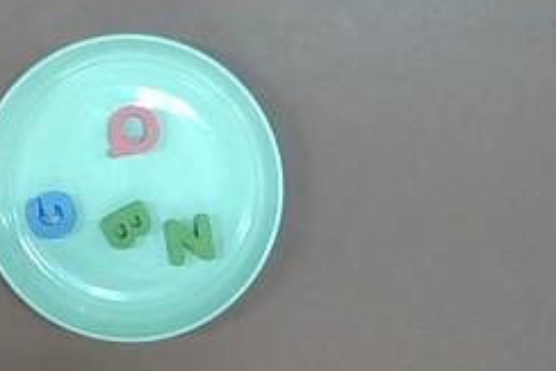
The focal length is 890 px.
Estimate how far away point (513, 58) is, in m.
0.566
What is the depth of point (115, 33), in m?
0.571
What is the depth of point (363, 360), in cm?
60.9
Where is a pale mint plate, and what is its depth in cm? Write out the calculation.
Pixel: (110, 297)
Opposite edges: (128, 35), (128, 342)
Span in pixels = 342 - 35 = 307 px
Actual span: about 19.9 cm
Depth = focal length * actual span / span in pixels = 890 * 19.9 / 307 = 57.7 cm
